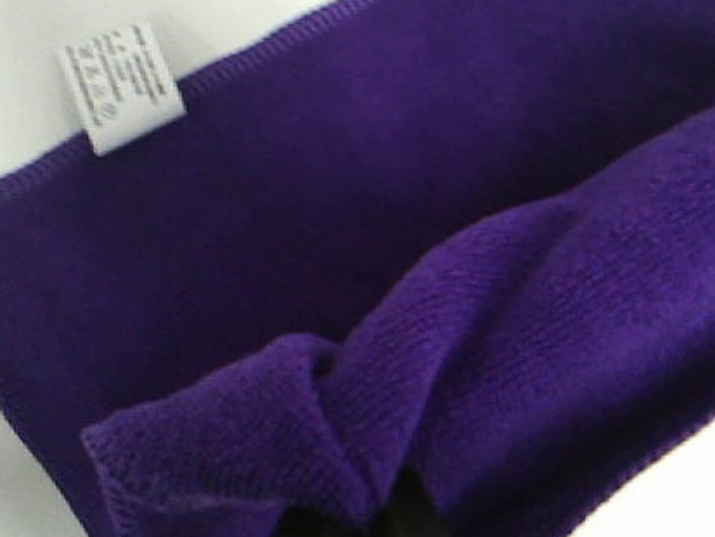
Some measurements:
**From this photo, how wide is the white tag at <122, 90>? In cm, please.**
2.6 cm

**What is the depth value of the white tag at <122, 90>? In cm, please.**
22.5 cm

